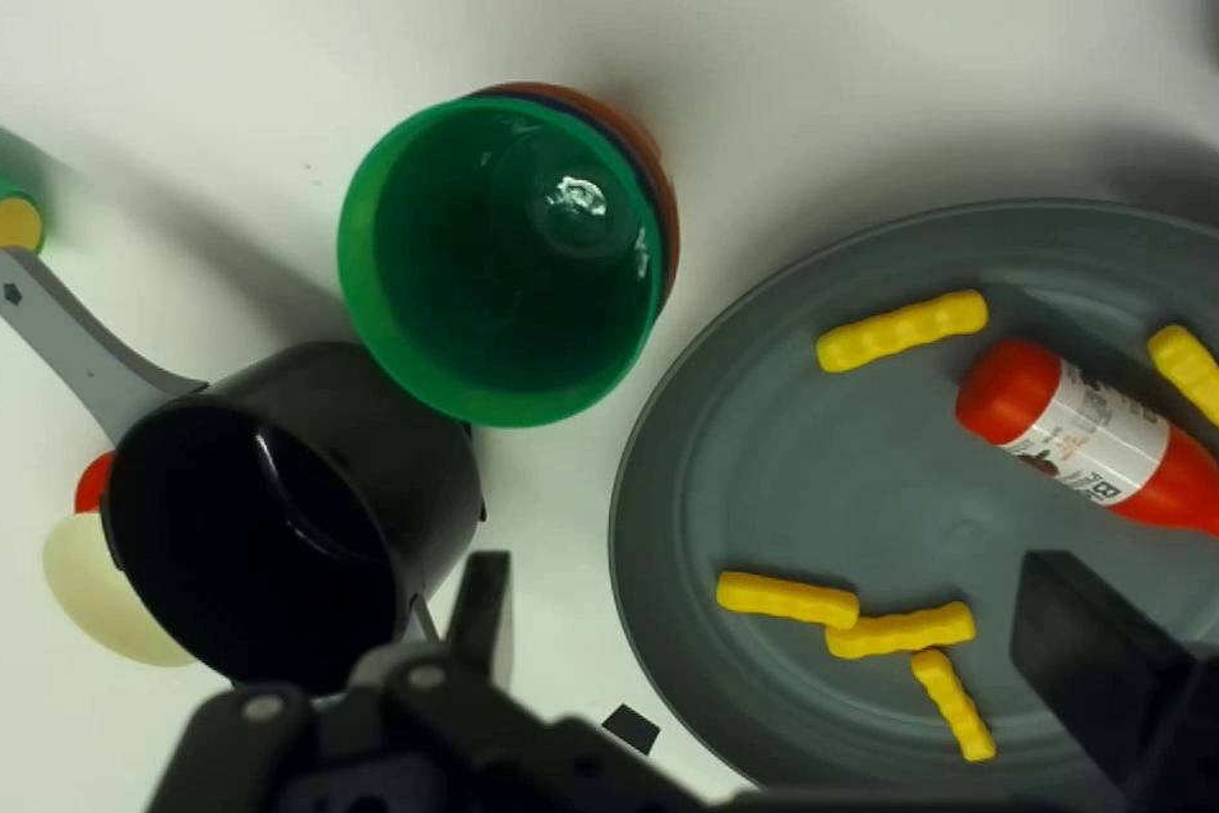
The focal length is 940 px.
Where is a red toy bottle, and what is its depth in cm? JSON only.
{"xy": [1099, 439], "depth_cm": 28.0}
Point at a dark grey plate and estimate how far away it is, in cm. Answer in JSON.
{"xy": [702, 370], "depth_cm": 31.1}
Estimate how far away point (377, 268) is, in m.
0.245
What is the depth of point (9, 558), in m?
0.466
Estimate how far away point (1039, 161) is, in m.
0.284
